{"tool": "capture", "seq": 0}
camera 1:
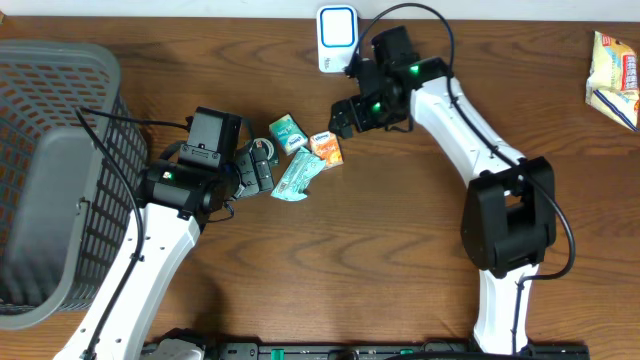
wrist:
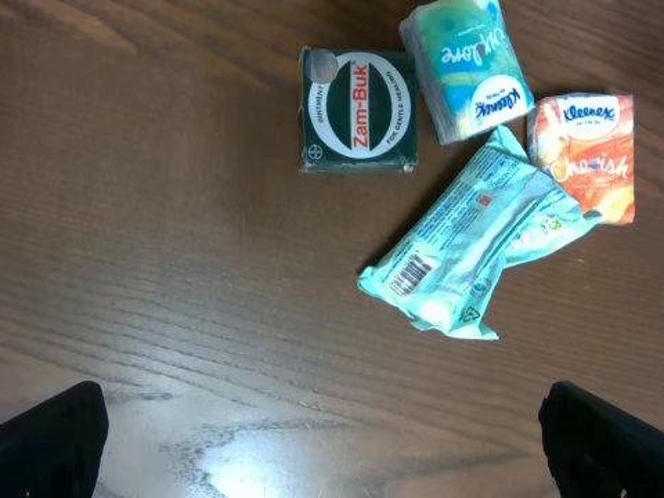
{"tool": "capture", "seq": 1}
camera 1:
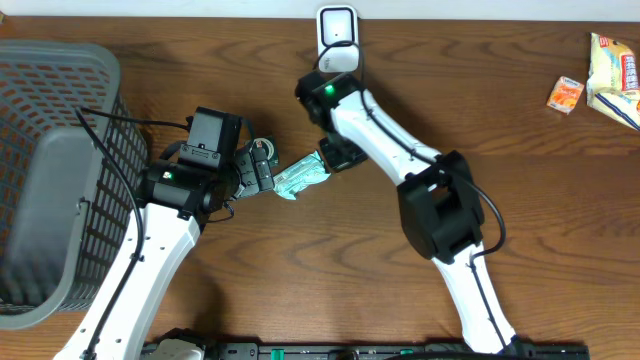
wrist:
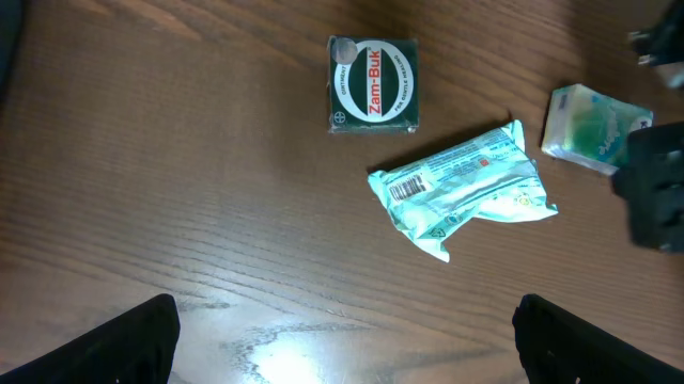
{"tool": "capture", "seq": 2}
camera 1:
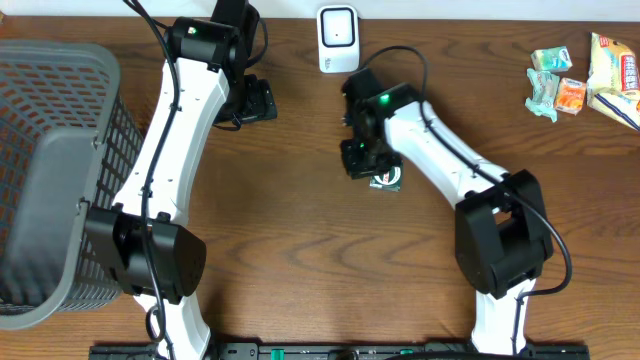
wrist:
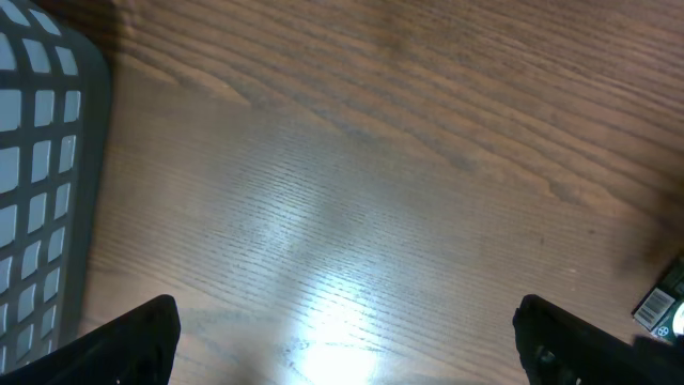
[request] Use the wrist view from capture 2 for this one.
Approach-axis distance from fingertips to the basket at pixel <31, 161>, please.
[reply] Close to 12.3 centimetres.
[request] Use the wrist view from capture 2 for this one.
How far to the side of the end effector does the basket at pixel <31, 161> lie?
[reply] 18.9 centimetres to the left to line up with the basket at pixel <31, 161>.
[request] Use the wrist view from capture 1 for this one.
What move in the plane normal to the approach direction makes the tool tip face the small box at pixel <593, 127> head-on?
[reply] 18.7 centimetres to the right and 0.3 centimetres up should do it.
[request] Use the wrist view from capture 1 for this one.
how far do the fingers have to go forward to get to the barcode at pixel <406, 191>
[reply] Roughly 14.9 centimetres ahead of the tips.
